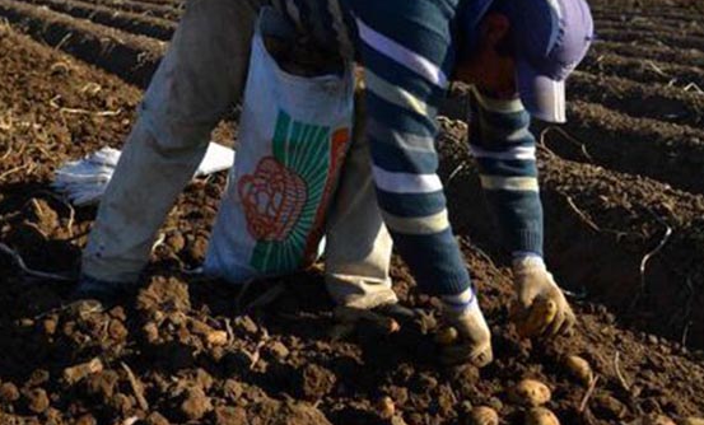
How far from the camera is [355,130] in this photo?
9.05ft

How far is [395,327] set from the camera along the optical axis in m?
2.72

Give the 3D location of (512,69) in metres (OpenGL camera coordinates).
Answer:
(0.35, 0.31, -2.12)

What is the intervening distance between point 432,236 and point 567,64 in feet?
1.50

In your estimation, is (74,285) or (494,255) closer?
(74,285)

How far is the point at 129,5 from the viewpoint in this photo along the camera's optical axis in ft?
48.6

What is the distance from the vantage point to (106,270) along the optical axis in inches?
112

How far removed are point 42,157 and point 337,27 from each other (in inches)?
108

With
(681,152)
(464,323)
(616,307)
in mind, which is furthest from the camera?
(681,152)

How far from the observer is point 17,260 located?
10.1 feet

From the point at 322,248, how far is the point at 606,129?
2.62m

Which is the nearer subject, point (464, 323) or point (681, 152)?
point (464, 323)

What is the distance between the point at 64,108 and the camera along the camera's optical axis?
18.5 feet

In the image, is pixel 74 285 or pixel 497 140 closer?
pixel 497 140

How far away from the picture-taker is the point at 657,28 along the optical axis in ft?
35.5

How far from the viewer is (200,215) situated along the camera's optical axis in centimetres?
369

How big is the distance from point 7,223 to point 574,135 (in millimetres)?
3183

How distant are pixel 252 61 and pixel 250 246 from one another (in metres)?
0.58

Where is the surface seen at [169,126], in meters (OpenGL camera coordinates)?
(-0.51, 0.24, -2.68)

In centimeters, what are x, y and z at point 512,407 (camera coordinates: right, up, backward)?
(39, -48, -242)

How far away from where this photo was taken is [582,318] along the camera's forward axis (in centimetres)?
315

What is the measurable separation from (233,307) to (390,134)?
1.08 m

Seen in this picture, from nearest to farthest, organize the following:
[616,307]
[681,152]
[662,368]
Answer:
[662,368] → [616,307] → [681,152]
